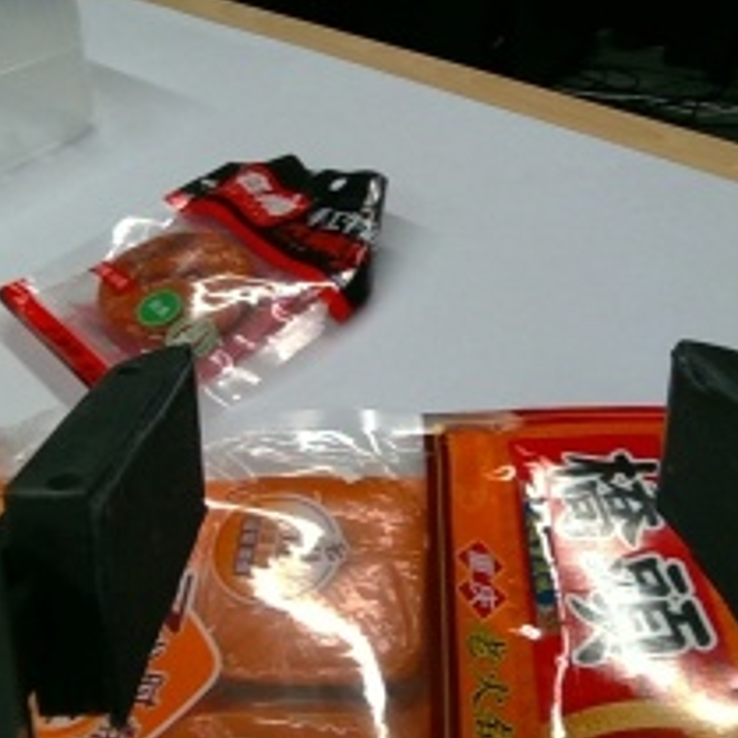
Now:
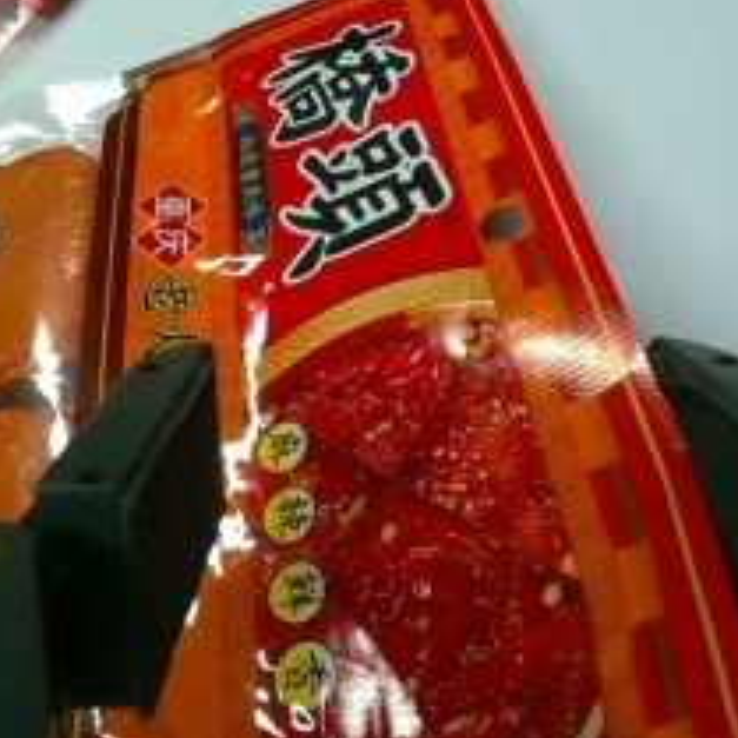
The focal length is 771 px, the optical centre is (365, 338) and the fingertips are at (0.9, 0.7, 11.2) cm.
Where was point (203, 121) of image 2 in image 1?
[494, 486]
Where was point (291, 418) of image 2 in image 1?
out of view
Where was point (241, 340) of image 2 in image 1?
[544, 703]
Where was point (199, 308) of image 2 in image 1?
[507, 663]
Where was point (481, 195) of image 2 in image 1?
out of view
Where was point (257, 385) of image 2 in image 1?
out of view
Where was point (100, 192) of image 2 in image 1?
[429, 534]
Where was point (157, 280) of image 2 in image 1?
[475, 628]
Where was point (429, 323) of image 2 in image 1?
out of view
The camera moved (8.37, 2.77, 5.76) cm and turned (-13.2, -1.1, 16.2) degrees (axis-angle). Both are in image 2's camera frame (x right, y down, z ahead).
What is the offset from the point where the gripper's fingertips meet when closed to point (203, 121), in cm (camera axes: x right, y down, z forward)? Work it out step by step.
Same point in image 1: (494, 486)
Lens distortion: small
Without the rotation = (494, 486) rotated by (13.2, 1.1, -16.2) degrees = (519, 266)
Parallax in x = 519 - 203 = 316 px
Pixels from centre = 519 - 365 = 154 px
Depth = (focal length * move right - pixels from centre * move ahead) / parallax = (771 * 8.37 - 154 * 5.76) / 316 = (6453.27 - 887.04) / 316 = 5566.23 / 316 = 17.6 cm
Right of the camera = (x - centre x) * depth / focal length = (203 - 365) * 17.6 / 771 = -3.7 cm
Down from the camera = (y - centre y) * depth / focal length = (121 - 338) * 17.6 / 771 = -5.0 cm
From the fingertips = (right, down, depth) - fingertips = (-3.7, -5.0, 17.6) - (0.9, 0.7, 11.2) = (-4.6, -5.7, 6.4) cm
Would closing now pinch that exact spot? no
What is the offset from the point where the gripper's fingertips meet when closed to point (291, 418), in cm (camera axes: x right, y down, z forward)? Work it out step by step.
Same point in image 1: out of view, so can't triangulate
Estimated depth: about 12.4 cm
Right of the camera = (x - centre x) * depth / focal length = (291 - 365) * 12.4 / 771 = -1.2 cm
Down from the camera = (y - centre y) * depth / focal length = (418 - 338) * 12.4 / 771 = 1.3 cm
From the fingertips = (right, down, depth) - fingertips = (-1.2, 1.3, 12.4) - (0.9, 0.7, 11.2) = (-2.1, 0.6, 1.2) cm
Would closing now pinch that exact spot? maybe
